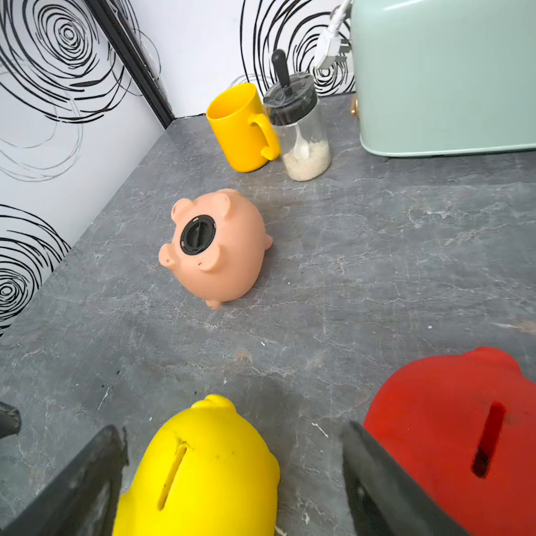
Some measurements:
Left or right: where is the glossy yellow plastic piggy bank at (205, 484) relative to the jaws?
Answer: left
Along the gripper's pointing direction, how far is the fingertip plane from the glossy yellow plastic piggy bank at (205, 484)? Round it.
Answer: approximately 0.04 m
